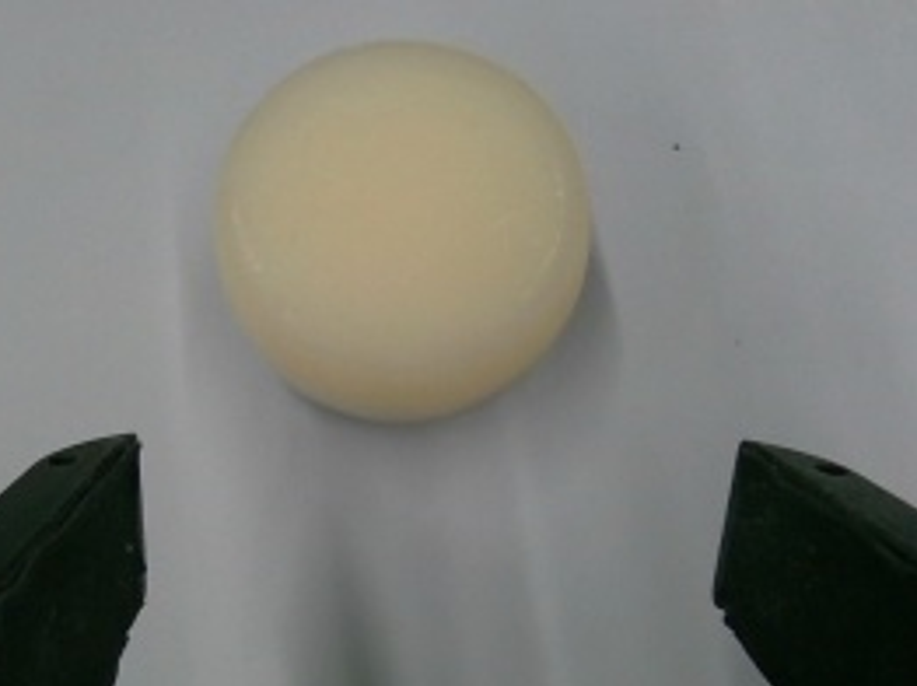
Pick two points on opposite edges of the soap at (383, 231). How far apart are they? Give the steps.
True size ≈ 6.0 cm
Opposite edges: (218, 231), (586, 231)
Size in the image = 586 - 218 = 368 px
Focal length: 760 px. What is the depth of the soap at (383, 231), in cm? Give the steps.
Depth = focal length · true size / size in the image = 760 · 6.0 / 368 = 12.4 cm
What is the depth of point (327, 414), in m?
0.154
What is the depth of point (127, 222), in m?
0.165
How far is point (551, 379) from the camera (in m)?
0.154
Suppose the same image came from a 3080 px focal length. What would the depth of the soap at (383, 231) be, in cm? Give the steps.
Depth = focal length · true size / size in the image = 3080 · 6.0 / 368 = 50.2 cm
